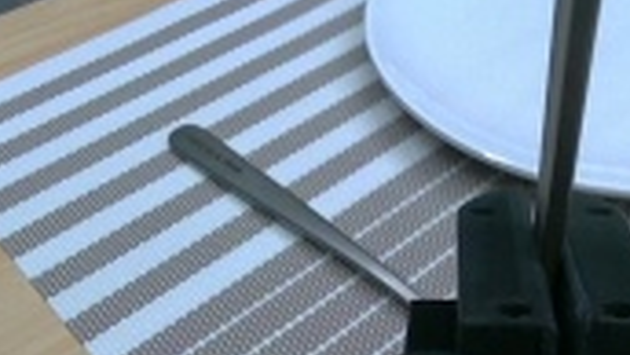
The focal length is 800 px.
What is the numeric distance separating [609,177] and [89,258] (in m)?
0.17

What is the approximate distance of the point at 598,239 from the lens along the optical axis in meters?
0.09

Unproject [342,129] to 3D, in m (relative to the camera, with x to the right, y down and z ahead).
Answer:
(0.011, -0.017, 0.293)

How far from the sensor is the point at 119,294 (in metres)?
0.25

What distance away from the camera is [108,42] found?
35.3 cm

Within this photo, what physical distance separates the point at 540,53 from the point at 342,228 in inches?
4.46

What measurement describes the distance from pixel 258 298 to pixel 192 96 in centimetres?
10.5

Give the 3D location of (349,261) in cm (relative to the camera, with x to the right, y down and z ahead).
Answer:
(1.1, 2.6, 24.2)

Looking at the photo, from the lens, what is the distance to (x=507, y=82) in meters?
0.29

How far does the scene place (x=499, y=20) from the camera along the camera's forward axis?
322 millimetres

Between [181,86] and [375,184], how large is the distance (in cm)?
9.7

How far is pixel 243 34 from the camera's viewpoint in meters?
0.34

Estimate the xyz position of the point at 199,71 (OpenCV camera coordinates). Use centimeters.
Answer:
(-4.4, -4.2, 33.0)

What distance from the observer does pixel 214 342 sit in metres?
0.23

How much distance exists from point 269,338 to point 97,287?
0.06m

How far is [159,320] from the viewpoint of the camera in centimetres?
24.3

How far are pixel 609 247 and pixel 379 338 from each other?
0.14 m

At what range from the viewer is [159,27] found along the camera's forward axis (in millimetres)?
356
